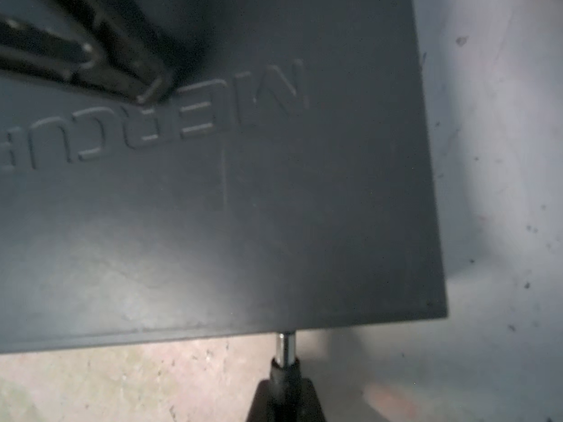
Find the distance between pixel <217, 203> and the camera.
around 79mm
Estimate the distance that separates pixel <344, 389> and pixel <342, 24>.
around 97mm
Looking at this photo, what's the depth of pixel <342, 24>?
around 75mm
